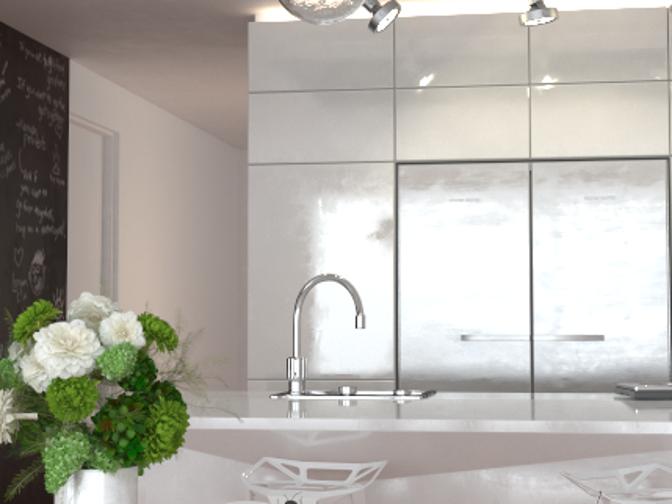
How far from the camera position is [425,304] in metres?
5.79

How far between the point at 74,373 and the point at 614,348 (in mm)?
3850

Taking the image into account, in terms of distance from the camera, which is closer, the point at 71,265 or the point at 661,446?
the point at 661,446

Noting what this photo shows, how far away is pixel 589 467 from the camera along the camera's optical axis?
3.80 metres

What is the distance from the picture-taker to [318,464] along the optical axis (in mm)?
3885

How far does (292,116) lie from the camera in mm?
5918

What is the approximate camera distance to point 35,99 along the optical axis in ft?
21.8

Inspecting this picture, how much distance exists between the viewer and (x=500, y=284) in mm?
5739

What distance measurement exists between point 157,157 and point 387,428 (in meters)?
5.04

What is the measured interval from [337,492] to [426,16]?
9.17 feet

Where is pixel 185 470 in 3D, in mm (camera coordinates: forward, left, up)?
(3983, 430, -625)

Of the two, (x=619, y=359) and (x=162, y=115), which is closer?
(x=619, y=359)

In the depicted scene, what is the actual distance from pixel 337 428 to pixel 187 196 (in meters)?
5.55

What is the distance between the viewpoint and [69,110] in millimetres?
7119

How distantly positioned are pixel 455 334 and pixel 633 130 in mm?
1110

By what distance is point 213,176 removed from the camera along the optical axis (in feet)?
32.7

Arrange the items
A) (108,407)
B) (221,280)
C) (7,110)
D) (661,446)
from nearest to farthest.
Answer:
(108,407) → (661,446) → (7,110) → (221,280)

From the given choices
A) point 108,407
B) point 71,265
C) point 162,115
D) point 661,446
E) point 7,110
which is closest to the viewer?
point 108,407

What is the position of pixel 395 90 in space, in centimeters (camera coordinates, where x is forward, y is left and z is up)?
(585, -25, 68)

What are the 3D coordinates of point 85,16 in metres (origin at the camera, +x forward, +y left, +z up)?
(6.15, 1.11, 1.04)

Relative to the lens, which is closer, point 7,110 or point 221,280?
point 7,110

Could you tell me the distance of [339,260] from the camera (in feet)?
19.2

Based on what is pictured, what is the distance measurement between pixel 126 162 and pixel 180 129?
1.18 m
